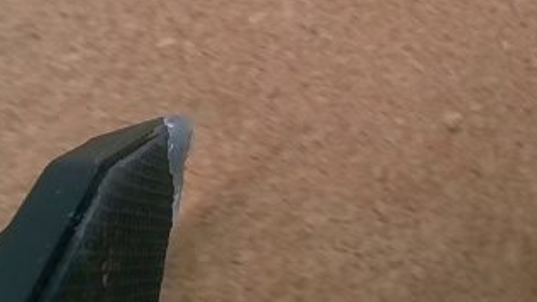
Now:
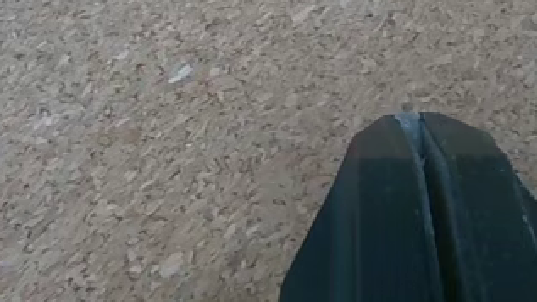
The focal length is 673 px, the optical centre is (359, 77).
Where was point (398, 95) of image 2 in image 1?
[303, 77]
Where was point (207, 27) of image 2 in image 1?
[191, 16]
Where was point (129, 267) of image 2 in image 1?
hidden
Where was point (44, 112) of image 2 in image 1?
[72, 51]
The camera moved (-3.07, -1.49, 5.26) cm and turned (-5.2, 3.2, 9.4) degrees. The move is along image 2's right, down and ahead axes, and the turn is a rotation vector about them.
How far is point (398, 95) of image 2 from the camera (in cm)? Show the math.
Match in image 1: (303, 77)
Lens distortion: small
Corrected for the turn = (303, 77) rotated by (5.2, -3.2, -9.4) degrees = (261, 28)
Disparity in x = 261 - 398 = -137 px
Pixels from centre = 261 - 359 = -98 px
Depth = (focal length * move right - pixels from centre * move ahead) / disparity = (673 * (-3.07) - (-98) * 5.26) / (-137) = (-2066.11 - (-515.48)) / (-137) = -1550.63 / (-137) = 11.3 cm
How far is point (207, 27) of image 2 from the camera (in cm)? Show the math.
Match in image 1: (191, 16)
Lens distortion: small
Corrected for the turn = (191, 16) rotated by (5.2, -3.2, -9.4) degrees = (136, -15)
Disparity in x = 136 - 207 = -71 px
Pixels from centre = 136 - 359 = -223 px
Depth = (focal length * move right - pixels from centre * move ahead) / disparity = (673 * (-3.07) - (-223) * 5.26) / (-71) = (-2066.11 - (-1172.98)) / (-71) = -893.13 / (-71) = 12.6 cm
